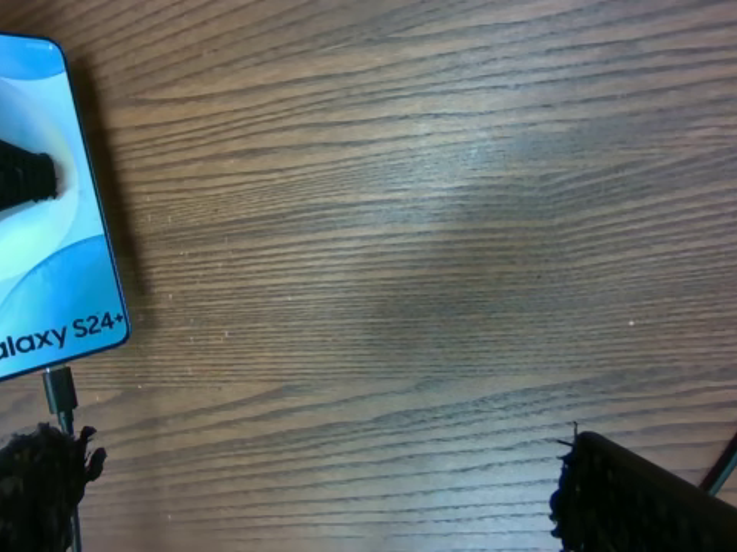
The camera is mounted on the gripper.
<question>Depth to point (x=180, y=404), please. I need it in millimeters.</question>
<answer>280</answer>
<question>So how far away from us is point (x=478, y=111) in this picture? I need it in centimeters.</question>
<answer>22.5</answer>
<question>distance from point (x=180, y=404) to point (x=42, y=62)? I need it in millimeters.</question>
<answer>191</answer>
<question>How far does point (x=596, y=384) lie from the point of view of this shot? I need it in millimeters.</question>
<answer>234</answer>
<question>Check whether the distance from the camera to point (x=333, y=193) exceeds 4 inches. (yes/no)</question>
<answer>yes</answer>
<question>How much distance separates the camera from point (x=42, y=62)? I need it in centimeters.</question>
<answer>22.1</answer>
